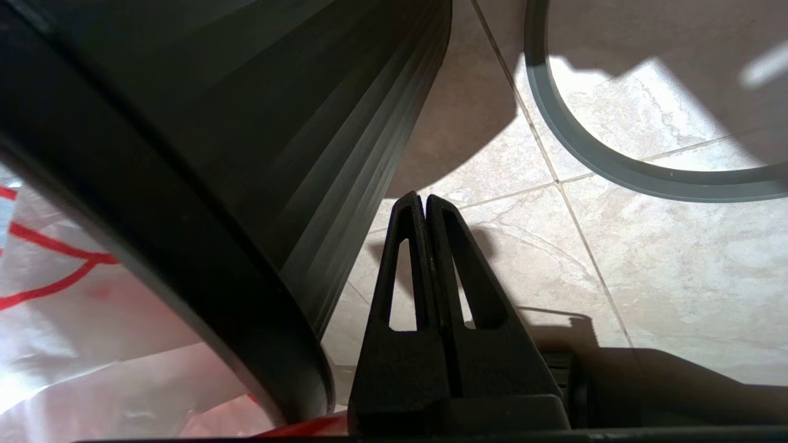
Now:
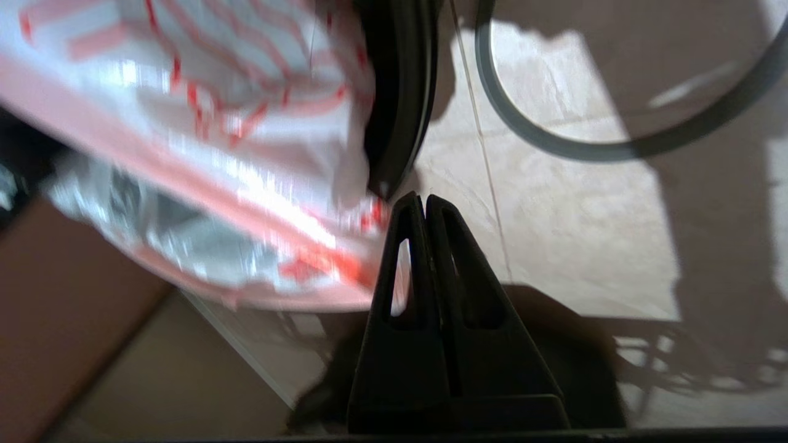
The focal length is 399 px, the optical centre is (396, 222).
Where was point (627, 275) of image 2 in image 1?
out of view
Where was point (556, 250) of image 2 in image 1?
[693, 308]
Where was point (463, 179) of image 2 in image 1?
[545, 236]
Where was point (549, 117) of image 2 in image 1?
[655, 148]
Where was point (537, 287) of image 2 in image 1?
[672, 352]
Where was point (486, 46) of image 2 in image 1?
[547, 78]
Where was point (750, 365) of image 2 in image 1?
out of view
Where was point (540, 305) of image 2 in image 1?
[678, 372]
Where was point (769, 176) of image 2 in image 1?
out of view
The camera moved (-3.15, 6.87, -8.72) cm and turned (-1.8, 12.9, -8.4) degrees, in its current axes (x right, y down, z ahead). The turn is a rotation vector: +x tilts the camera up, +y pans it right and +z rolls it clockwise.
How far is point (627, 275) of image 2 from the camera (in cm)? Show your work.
In image 1: out of view, so can't triangulate
Depth ≈ 52.6 cm
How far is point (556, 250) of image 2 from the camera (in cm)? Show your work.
In image 1: (693, 308)
Lens distortion: small
Corrected for the turn = (693, 308) rotated by (1.8, -12.9, 8.4) degrees = (558, 316)
Disparity in y = 316 - 250 = 66 px
Pixels from centre = 316 - 222 = 94 px
Depth = (focal length · move down - pixels from centre · move ahead) / disparity = (399 · 6.87 - 94 · (-8.72)) / 66 = (2741.13 - (-819.68)) / 66 = 3560.81 / 66 = 54.0 cm
